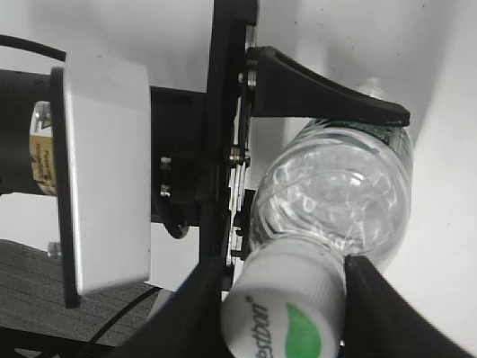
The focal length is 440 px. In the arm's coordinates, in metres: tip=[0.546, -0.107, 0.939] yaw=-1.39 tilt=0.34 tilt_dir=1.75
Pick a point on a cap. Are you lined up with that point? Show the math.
Cap: pixel (283, 328)
Where the gripper would land: (285, 291)
Offset right in the image ≈ 0.004 m
Offset up in the image ≈ -0.001 m
Image right, in the arm's axes = (cos(yaw), sin(yaw)) = (cos(-1.39), sin(-1.39)) = (0.180, -0.984)
Image up, in the arm's axes = (-sin(yaw), cos(yaw)) = (0.984, 0.180)
Move = offset right · image right + offset up · image up = 0.004 · (0.180, -0.984) + (-0.001) · (0.984, 0.180) = (0.000, -0.004) m
Goal = tip + move = (0.546, -0.107) + (0.000, -0.004) = (0.546, -0.111) m
Length of the move = √(0.000² + (-0.004)²) = 0.004 m
Lined up (within 0.02 m)? 0.004 < 0.02, so yes
